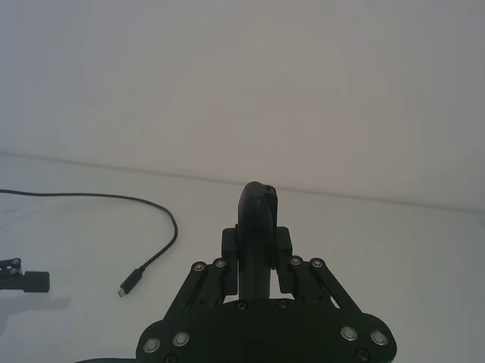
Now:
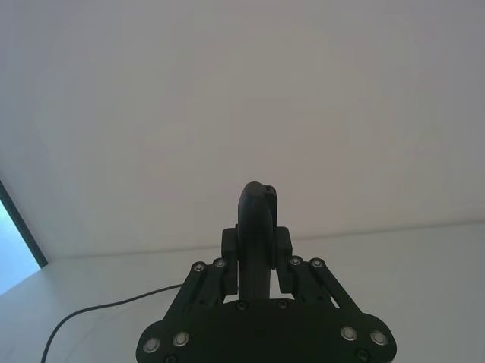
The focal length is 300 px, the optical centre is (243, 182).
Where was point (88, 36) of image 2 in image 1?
out of view
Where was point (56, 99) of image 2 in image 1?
out of view
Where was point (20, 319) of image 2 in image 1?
out of view
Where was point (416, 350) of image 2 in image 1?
hidden
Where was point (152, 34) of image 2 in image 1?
out of view
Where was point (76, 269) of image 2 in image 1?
out of view
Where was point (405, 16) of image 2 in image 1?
out of view
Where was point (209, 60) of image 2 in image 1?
out of view
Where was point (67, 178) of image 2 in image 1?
out of view
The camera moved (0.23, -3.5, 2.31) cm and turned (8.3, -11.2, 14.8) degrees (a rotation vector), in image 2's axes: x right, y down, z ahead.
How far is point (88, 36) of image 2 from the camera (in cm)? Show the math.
Same point in image 1: out of view, so can't triangulate
Estimated depth ≈ 52.7 cm
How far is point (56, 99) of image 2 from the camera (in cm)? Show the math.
Same point in image 1: out of view, so can't triangulate
Estimated depth ≈ 59.2 cm
